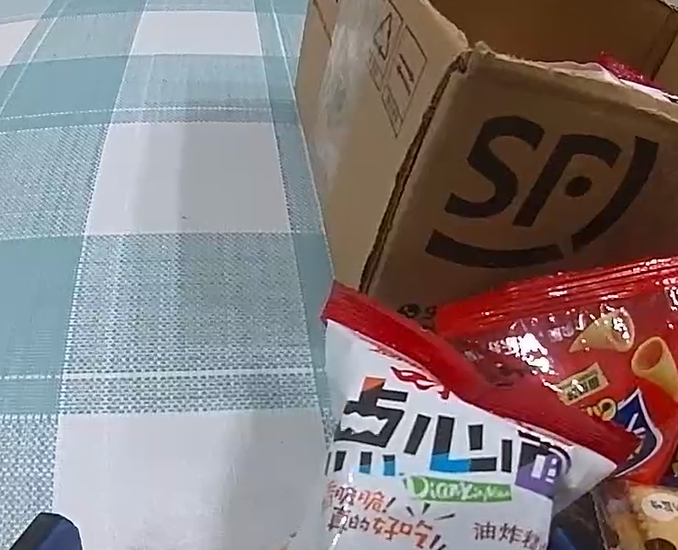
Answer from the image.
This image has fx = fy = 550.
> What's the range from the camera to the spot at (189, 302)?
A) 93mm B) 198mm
B
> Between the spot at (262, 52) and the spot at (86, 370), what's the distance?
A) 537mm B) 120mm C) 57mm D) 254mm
D
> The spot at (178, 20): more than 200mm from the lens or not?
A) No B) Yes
B
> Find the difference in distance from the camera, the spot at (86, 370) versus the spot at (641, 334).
30mm
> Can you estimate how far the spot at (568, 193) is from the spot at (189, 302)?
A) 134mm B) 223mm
A
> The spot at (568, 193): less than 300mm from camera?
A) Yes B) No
A
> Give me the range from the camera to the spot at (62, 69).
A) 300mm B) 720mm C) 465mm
A
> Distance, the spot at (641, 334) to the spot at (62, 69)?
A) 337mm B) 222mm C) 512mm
A
